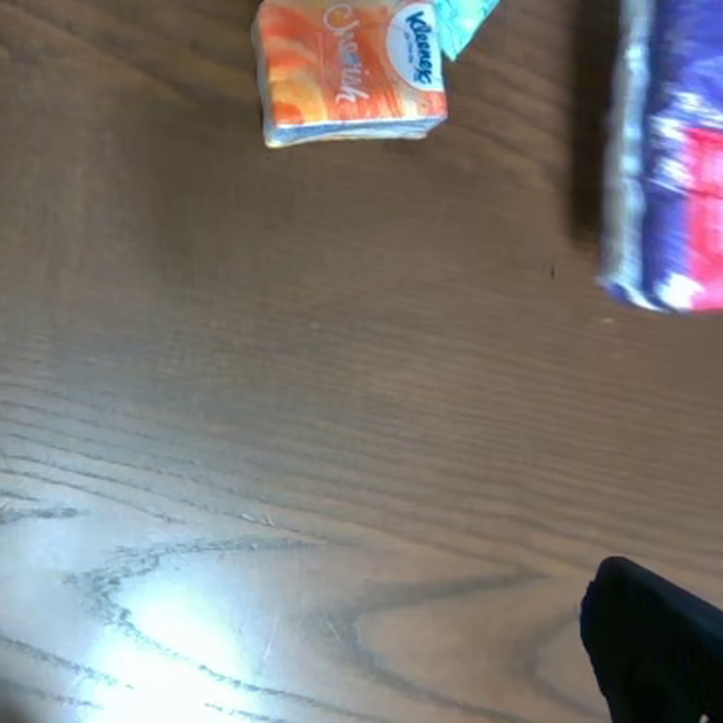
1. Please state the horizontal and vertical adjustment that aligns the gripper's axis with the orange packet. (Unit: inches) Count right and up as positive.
1.2, 2.7
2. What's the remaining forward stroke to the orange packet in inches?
8.1
